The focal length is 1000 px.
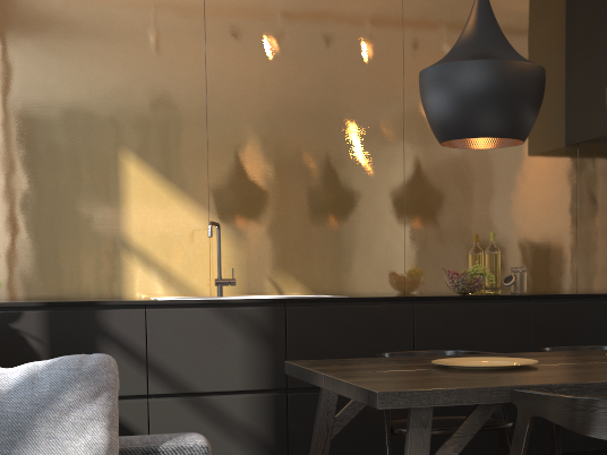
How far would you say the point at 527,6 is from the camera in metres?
5.78

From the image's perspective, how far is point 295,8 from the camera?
5453 millimetres

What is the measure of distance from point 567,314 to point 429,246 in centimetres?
92

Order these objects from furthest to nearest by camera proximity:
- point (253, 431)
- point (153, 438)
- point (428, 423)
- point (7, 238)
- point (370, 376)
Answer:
point (7, 238), point (253, 431), point (370, 376), point (428, 423), point (153, 438)

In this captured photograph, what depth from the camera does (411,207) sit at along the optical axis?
18.2 feet

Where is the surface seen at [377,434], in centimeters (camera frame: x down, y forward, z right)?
(98, 471, 35)

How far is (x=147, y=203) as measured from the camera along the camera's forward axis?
17.1 ft

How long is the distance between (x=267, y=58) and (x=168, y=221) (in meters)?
1.00

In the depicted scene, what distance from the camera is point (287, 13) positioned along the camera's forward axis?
17.8ft

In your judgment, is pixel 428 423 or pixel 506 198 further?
pixel 506 198

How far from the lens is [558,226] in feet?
18.9

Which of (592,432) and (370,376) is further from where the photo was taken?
(370,376)

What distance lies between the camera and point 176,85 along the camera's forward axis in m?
5.28

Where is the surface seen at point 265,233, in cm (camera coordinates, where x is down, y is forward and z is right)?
(4, 535, -20)

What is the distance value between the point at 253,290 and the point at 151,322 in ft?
3.05

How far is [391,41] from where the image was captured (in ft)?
18.3

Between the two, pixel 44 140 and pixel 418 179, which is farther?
pixel 418 179

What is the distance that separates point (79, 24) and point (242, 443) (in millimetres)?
2219

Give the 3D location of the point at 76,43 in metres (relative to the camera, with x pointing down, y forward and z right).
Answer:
(-0.89, 5.17, -1.10)

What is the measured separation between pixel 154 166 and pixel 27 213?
658 millimetres

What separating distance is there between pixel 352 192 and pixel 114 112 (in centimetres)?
129

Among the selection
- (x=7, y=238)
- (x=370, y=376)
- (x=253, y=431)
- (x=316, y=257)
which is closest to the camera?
(x=370, y=376)

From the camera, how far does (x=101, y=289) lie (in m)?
5.13
